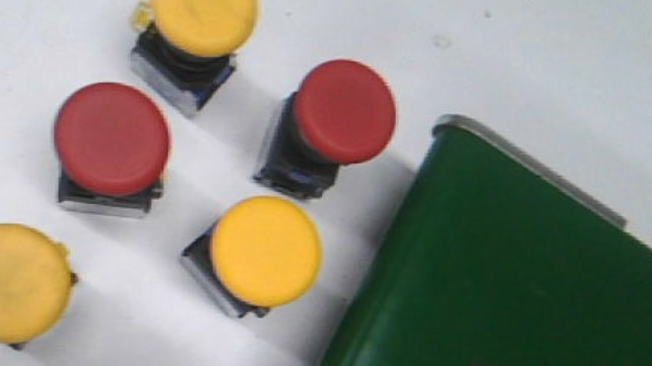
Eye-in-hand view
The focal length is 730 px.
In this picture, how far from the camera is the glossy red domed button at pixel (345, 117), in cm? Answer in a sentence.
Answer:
From the lens, the glossy red domed button at pixel (345, 117) is about 26.1 cm away.
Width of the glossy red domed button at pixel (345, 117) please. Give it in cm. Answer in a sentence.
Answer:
For the glossy red domed button at pixel (345, 117), the width is 3.7 cm.
